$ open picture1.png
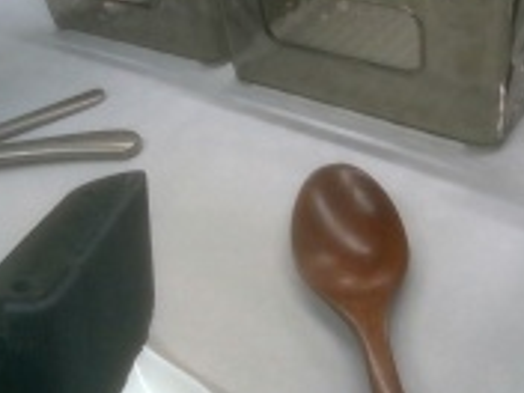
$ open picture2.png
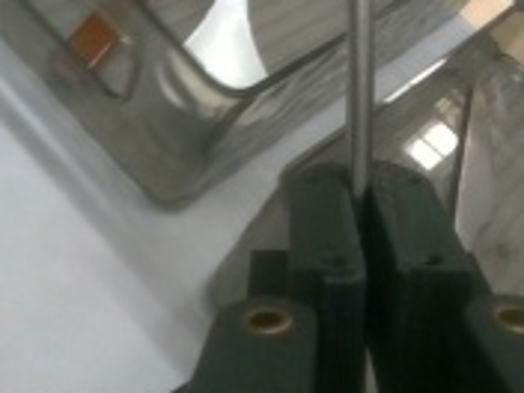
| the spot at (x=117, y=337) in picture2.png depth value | 21.7 cm |
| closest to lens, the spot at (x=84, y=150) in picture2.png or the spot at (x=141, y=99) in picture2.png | the spot at (x=141, y=99) in picture2.png |
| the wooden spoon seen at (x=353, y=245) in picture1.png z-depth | 22.4 cm |
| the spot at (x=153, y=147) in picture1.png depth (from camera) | 31.9 cm |
